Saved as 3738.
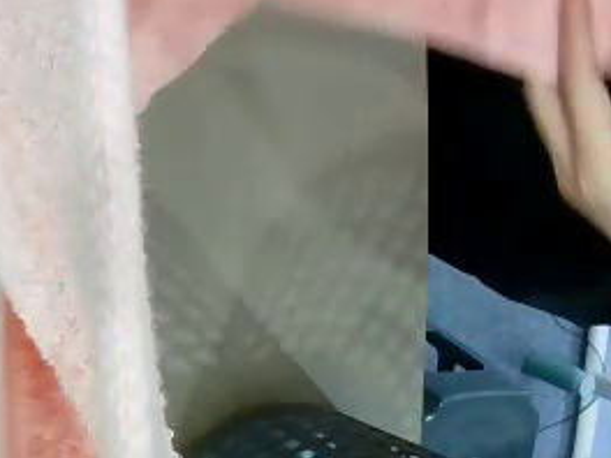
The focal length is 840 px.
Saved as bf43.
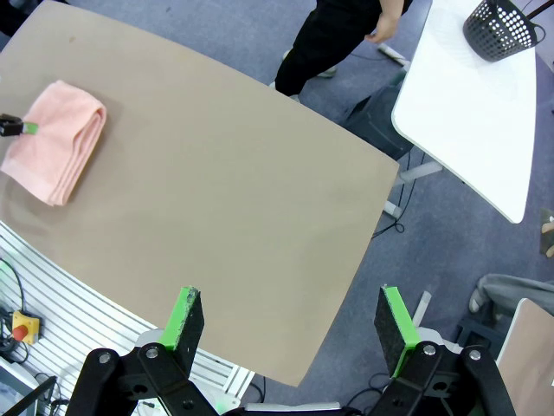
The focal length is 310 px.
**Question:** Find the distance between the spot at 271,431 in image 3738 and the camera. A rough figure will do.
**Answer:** roughly 0.5 metres

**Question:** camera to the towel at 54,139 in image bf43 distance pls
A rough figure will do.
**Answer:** roughly 0.5 metres

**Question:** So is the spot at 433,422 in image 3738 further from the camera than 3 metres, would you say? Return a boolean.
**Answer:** false

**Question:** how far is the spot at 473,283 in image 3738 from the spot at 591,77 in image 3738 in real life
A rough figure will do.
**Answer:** roughly 1.5 metres

